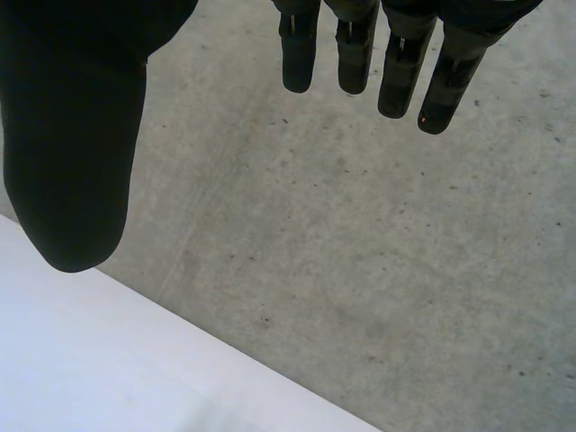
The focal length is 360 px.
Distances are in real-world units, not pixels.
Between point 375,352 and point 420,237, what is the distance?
22.3 cm

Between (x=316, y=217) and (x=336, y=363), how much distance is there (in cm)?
27.0

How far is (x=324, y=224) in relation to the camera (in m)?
0.65

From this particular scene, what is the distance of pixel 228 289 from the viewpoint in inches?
26.62

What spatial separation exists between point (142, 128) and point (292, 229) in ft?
1.18

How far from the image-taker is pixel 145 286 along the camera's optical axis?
2.292ft

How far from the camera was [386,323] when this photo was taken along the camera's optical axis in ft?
2.09

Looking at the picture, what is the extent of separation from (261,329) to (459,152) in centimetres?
48.2

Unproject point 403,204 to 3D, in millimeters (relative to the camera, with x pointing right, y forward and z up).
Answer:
(212, 633, 15)

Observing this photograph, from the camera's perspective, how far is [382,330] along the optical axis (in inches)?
25.12

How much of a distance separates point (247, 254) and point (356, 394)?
32.7cm

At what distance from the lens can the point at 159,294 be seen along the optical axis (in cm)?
69.5

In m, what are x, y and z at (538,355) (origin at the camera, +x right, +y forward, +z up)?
(0.436, 0.603, -0.246)

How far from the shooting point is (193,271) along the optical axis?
26.99 inches

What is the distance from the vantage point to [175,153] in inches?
27.14

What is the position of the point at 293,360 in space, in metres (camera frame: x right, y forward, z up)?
(0.017, 0.660, -0.275)

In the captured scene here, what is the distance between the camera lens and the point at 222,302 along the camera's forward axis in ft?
2.22

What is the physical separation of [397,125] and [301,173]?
0.19 meters
